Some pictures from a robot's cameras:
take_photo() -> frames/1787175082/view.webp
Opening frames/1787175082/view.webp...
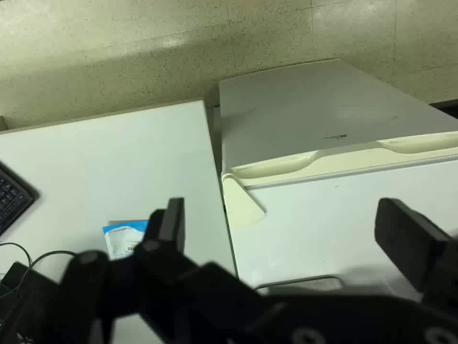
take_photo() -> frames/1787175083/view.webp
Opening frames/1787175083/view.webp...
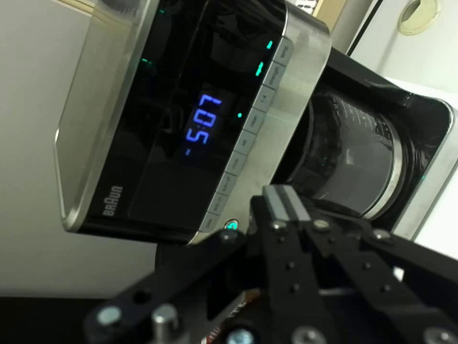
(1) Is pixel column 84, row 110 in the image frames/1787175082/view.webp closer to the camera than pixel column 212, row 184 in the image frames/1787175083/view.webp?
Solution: No
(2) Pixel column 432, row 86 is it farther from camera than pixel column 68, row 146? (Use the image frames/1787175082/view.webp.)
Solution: Yes
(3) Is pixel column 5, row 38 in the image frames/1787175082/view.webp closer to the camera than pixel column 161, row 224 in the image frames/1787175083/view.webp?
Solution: No
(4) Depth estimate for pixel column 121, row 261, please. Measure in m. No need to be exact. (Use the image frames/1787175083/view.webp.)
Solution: 0.6 meters
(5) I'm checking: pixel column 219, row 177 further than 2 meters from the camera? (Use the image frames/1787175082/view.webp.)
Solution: No
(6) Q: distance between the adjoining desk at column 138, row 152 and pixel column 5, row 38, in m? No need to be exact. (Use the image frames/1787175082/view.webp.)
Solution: 1.1 meters
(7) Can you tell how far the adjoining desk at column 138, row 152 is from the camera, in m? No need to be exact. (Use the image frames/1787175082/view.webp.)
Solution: 0.8 meters
